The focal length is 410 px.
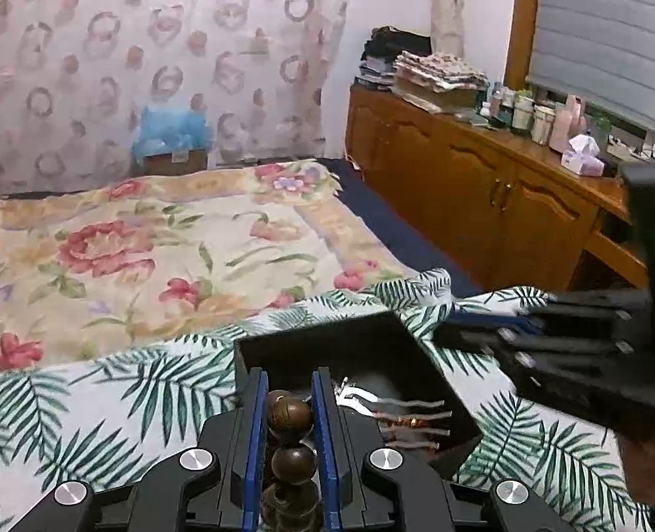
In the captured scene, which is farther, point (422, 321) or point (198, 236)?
point (198, 236)

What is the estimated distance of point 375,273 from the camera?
0.985 meters

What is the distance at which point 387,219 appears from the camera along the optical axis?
4.104ft

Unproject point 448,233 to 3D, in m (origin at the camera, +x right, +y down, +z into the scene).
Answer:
(0.524, -0.143, 1.717)

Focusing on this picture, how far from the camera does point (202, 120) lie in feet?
6.131

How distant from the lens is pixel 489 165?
145.0cm

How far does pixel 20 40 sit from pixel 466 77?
199.7 centimetres

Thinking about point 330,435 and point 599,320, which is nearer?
point 330,435

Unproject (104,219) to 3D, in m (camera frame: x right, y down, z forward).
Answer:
(-0.644, -0.140, 1.062)

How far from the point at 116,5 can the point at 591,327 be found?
2035 mm

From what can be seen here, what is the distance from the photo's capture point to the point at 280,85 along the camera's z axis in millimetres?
1953

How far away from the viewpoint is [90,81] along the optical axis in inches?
60.29

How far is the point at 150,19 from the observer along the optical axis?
1.520m

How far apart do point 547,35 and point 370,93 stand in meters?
0.987

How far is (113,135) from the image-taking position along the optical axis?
67.73 inches

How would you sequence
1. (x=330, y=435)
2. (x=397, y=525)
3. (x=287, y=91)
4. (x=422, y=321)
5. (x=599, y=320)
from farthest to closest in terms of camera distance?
1. (x=287, y=91)
2. (x=422, y=321)
3. (x=599, y=320)
4. (x=330, y=435)
5. (x=397, y=525)

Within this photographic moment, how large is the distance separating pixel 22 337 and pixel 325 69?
6.311 ft

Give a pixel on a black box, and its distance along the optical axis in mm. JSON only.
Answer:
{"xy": [344, 351], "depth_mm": 313}
